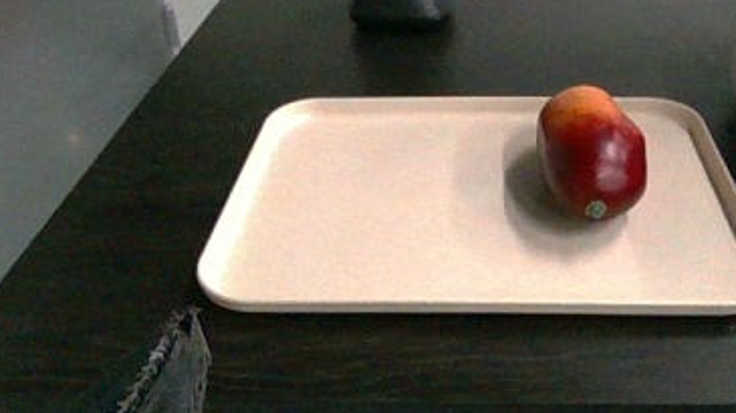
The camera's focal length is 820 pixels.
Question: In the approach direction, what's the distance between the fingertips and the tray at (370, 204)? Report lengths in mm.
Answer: Estimated 339 mm.

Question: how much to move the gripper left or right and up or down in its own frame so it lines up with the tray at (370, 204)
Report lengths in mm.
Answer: It's 62 mm left and 212 mm down.

